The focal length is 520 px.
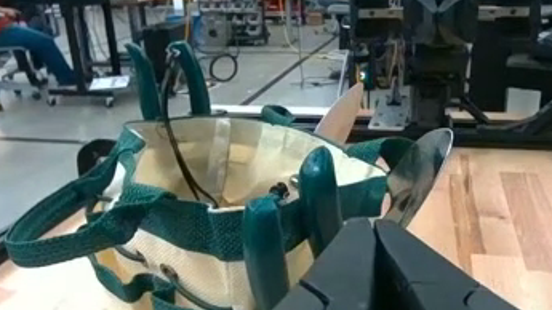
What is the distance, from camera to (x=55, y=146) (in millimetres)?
3503

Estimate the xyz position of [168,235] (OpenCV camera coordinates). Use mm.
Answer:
(-44, 34, 221)

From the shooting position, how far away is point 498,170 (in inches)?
24.00

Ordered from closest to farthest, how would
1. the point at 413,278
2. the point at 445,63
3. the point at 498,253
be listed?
1. the point at 413,278
2. the point at 498,253
3. the point at 445,63

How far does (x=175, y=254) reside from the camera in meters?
0.225

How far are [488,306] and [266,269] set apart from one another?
139 mm

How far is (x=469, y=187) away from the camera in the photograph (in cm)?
56.6

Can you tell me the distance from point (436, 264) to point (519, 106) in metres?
0.994

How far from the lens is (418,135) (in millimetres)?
702

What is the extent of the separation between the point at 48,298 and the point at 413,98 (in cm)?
48.8

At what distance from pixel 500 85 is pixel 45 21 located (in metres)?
4.388

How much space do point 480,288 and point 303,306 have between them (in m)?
0.026

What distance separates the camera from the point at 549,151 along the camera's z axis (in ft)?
2.150

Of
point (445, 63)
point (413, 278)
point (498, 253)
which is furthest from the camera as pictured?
point (445, 63)

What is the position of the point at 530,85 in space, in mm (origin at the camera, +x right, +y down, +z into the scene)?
(475, -130, 922)

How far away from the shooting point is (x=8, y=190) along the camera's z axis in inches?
112.03

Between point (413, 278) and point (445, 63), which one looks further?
point (445, 63)

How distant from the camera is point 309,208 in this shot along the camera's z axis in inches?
7.88

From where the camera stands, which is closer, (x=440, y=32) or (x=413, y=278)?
(x=413, y=278)

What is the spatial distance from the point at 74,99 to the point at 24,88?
1.347ft

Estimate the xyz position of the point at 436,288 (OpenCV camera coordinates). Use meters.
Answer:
(0.023, 0.019, 0.072)

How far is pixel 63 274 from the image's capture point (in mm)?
462
